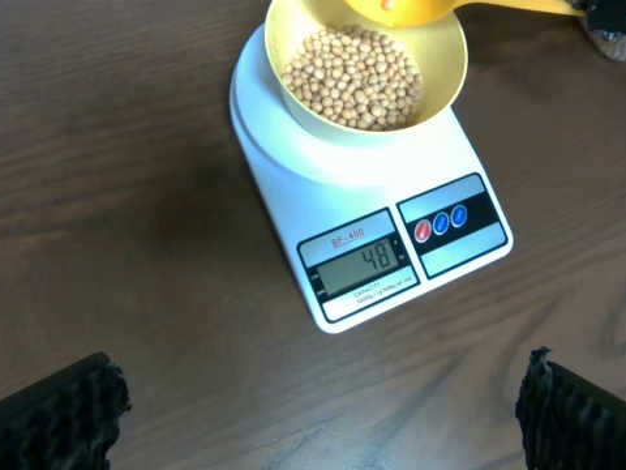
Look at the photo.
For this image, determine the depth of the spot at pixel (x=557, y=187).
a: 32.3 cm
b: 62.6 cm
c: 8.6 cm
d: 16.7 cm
a: 32.3 cm
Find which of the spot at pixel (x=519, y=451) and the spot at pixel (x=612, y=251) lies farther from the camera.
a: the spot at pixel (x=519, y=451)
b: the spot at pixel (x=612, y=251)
b: the spot at pixel (x=612, y=251)
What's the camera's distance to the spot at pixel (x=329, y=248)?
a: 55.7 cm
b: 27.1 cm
b: 27.1 cm
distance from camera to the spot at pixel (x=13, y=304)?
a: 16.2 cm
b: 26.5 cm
b: 26.5 cm
